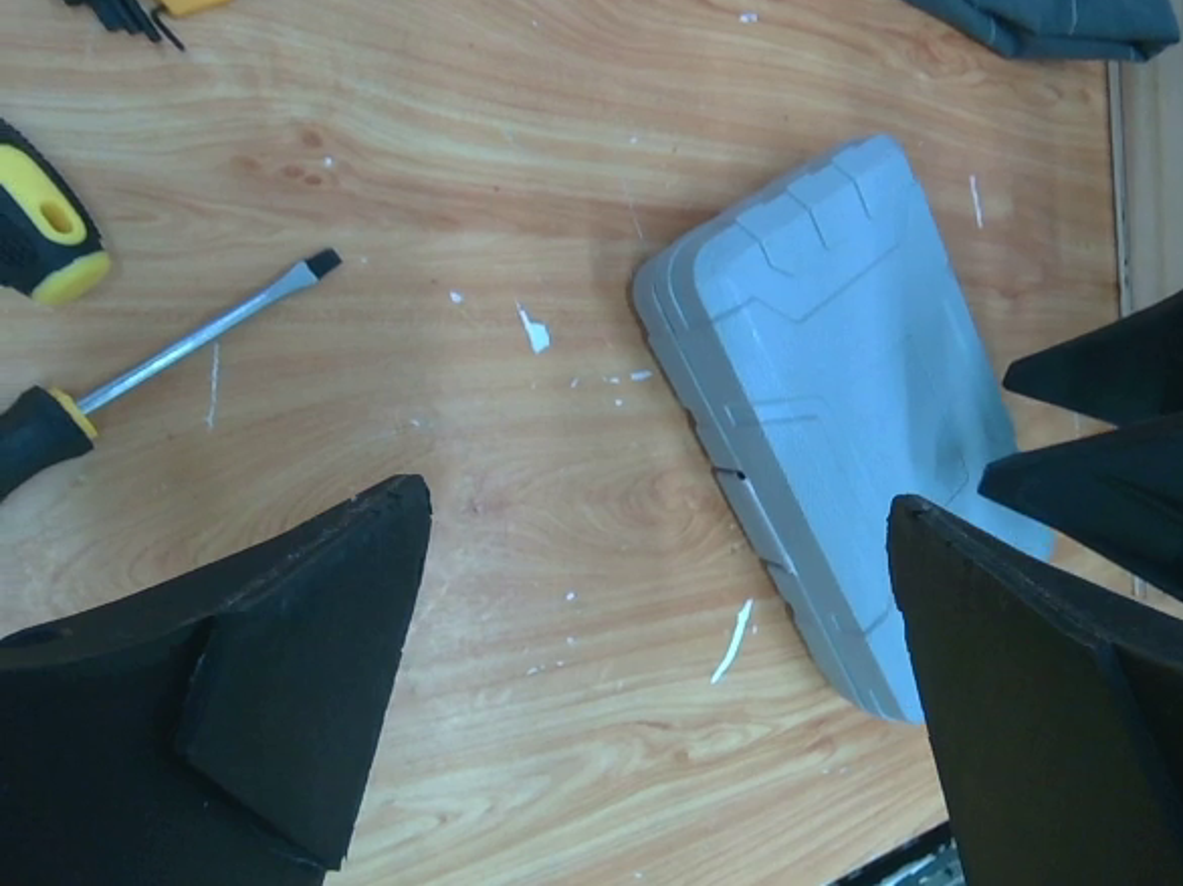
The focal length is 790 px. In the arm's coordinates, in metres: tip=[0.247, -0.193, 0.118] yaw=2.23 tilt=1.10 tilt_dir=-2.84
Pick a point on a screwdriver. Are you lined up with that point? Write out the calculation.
Screwdriver: at (47, 430)
Spot straight below the gripper: (456, 499)
Gap right in the image ~ -0.100 m
Gap up in the image ~ 0.013 m
Image right, in the arm's axes = (cos(yaw), sin(yaw)) = (cos(2.23), sin(2.23)) = (-0.612, 0.790)
Image up, in the arm's axes = (-sin(yaw), cos(yaw)) = (-0.790, -0.612)
Move = gap right * image right + gap up * image up = -0.100 * (-0.612, 0.790) + 0.013 * (-0.790, -0.612) = (0.051, -0.087) m
Target = tip + move = (0.247, -0.193) + (0.051, -0.087) = (0.298, -0.280) m
Length of the move = sqrt(0.051**2 + (-0.087)**2) = 0.101 m
Lined up (within 0.02 m)? 0.101 >= 0.02, so no
